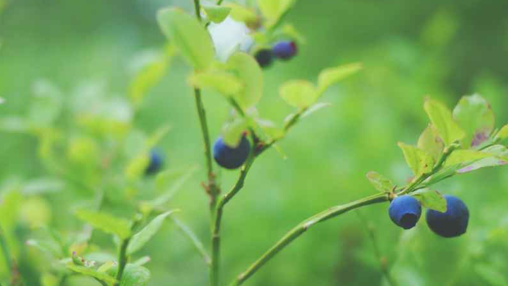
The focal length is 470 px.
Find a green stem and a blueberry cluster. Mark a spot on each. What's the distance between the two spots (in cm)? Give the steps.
Green stem: pixel (297, 234), depth: about 8.4 cm
Blueberry cluster: pixel (433, 218), depth: about 9.0 cm
Difference in the image plane: about 2.6 cm
Depth difference = 9.0 - 8.4 = 0.6 cm
Distance = sqrt(difference in the image plane^2 + depth difference^2) = sqrt(2.6^2 + 0.6^2) = 2.7 cm
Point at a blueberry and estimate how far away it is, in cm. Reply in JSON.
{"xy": [449, 218], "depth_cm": 8.9}
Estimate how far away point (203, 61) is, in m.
0.08
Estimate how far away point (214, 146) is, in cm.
8.9
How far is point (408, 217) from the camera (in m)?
0.08
